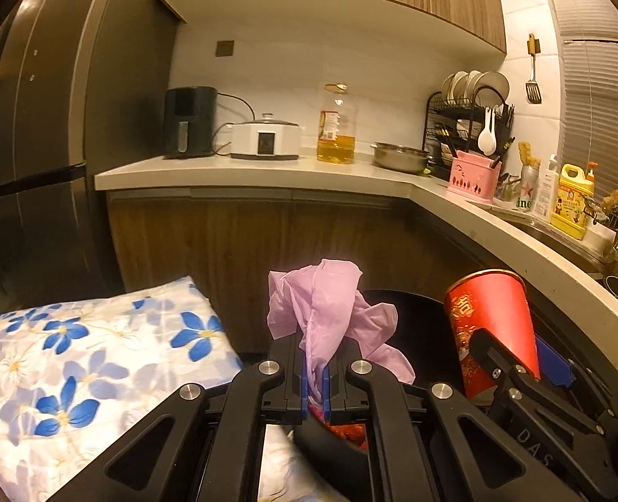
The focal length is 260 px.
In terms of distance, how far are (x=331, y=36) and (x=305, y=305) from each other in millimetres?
1348

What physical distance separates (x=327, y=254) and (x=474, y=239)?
17.79 inches

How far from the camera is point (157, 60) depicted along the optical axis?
2.447 ft

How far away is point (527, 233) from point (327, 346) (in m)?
0.90

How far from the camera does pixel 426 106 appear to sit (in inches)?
43.54

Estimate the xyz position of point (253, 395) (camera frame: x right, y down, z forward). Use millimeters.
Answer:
(-16, 41, 64)

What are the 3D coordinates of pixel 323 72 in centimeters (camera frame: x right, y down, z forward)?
(6.4, -84.9, 101.4)

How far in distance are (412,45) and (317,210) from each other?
1.11 metres

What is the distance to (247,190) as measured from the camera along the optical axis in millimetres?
686

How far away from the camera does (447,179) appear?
105.7 centimetres

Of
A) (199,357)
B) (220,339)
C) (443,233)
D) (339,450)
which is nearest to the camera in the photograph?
(339,450)

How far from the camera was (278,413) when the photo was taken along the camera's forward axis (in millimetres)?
65

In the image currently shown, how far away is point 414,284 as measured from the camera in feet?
2.32

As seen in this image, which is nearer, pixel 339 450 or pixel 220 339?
pixel 339 450

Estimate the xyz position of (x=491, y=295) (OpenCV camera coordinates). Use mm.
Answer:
(122, 30, 140)

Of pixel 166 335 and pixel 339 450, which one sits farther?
pixel 166 335

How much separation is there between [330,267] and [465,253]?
0.49 metres

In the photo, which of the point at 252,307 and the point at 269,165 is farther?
the point at 252,307

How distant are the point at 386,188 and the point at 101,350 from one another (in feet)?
2.44

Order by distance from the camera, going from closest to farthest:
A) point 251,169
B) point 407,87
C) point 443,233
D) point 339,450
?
1. point 339,450
2. point 443,233
3. point 251,169
4. point 407,87

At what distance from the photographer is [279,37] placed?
91.4 cm

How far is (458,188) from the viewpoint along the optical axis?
0.68 metres

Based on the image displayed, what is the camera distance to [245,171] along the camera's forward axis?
0.65 m
